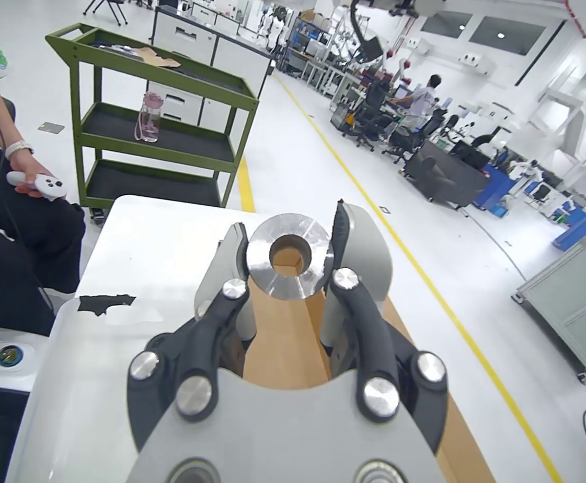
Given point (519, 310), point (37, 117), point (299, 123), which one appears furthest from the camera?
point (299, 123)

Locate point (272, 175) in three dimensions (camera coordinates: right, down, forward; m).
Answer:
(-0.187, -0.569, 2.114)

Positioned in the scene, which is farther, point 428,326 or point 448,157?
point 448,157

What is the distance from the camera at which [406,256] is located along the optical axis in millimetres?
1993

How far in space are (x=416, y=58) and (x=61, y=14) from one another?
6.768m

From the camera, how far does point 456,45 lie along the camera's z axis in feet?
16.033

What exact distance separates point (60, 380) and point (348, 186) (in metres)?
2.451

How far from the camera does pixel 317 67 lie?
15.750ft

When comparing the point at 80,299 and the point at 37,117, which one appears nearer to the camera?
the point at 80,299

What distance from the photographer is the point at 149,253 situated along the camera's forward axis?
0.531 m

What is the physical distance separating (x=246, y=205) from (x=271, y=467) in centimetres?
172.3

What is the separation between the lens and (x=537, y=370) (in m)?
1.623

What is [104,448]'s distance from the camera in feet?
1.031

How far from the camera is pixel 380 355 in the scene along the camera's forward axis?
68mm

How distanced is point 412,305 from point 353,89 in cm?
366.9

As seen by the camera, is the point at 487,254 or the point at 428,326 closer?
the point at 428,326

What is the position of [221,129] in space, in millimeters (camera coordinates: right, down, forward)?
(-532, -831, 1799)

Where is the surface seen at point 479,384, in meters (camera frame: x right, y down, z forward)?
(1.058, 0.819, 1.372)

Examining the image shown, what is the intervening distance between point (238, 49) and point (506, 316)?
9.179 feet

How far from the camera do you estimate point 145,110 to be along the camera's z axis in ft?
3.426

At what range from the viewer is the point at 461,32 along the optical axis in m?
4.782

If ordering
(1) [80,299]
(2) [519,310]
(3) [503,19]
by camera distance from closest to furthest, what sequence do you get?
(1) [80,299], (2) [519,310], (3) [503,19]

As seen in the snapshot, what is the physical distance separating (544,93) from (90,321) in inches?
265.59
